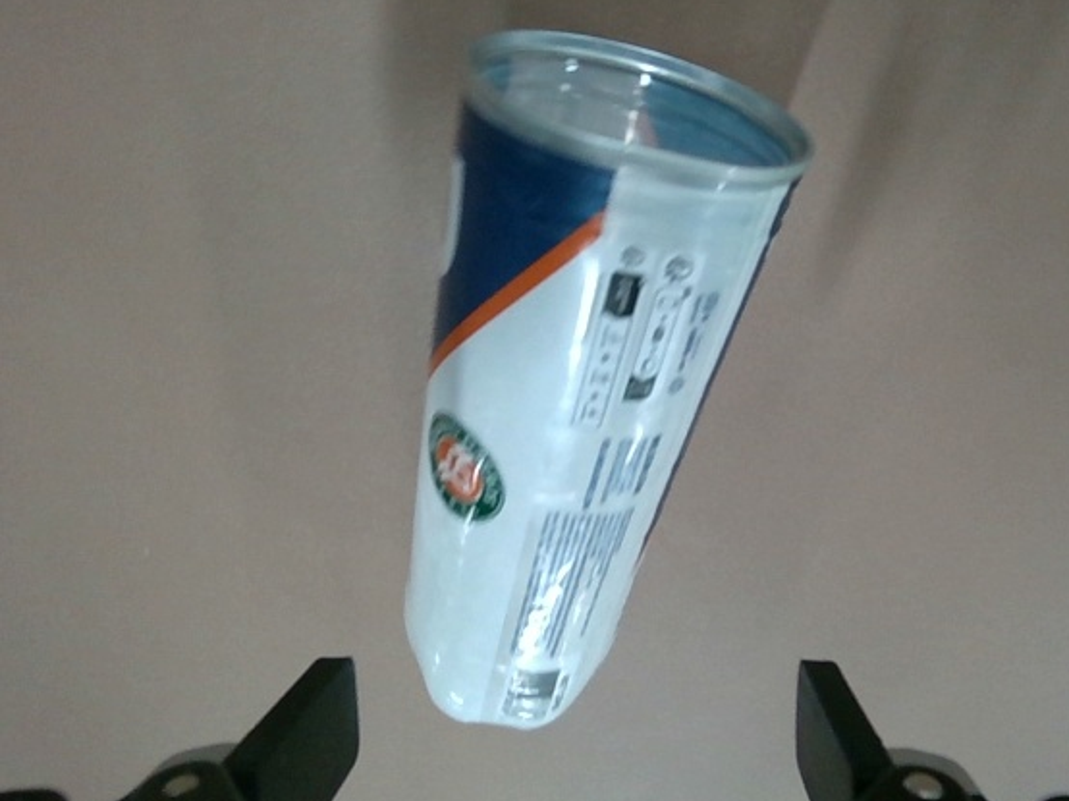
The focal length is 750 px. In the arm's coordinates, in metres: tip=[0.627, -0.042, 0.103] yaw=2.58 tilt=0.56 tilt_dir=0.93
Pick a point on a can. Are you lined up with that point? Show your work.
Can: at (624, 176)
Spot straight below the gripper: (590, 567)
Offset right in the image ≈ 0.011 m
Offset up in the image ≈ 0.105 m
Image right, in the arm's axes = (cos(yaw), sin(yaw)) = (cos(2.58), sin(2.58)) = (-0.846, 0.533)
Image up, in the arm's axes = (-sin(yaw), cos(yaw)) = (-0.533, -0.846)
Move = offset right × image right + offset up × image up = 0.011 × (-0.846, 0.533) + 0.105 × (-0.533, -0.846) = (-0.065, -0.083) m
Target = tip + move = (0.627, -0.042) + (-0.065, -0.083) = (0.562, -0.125) m
Length of the move = √((-0.065)² + (-0.083)²) = 0.105 m
Lined up (within 0.02 m)? 0.105 ≥ 0.02, so no
